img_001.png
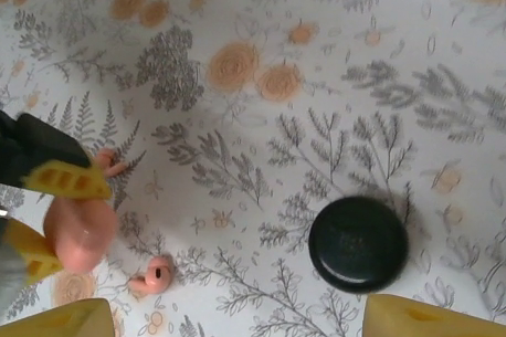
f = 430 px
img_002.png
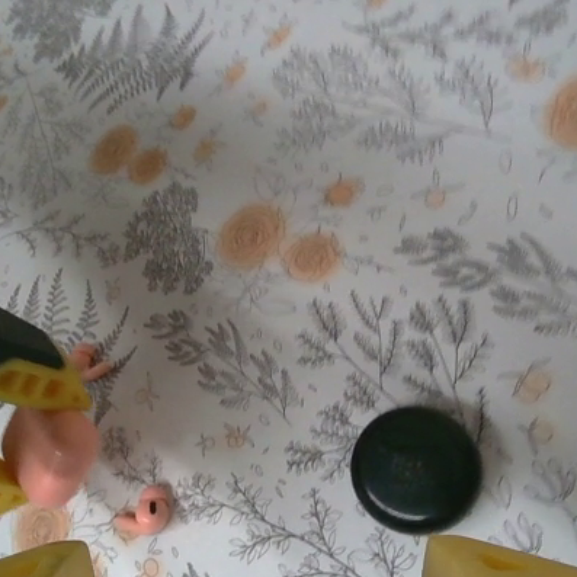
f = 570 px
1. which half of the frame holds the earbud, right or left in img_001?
left
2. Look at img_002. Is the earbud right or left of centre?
left
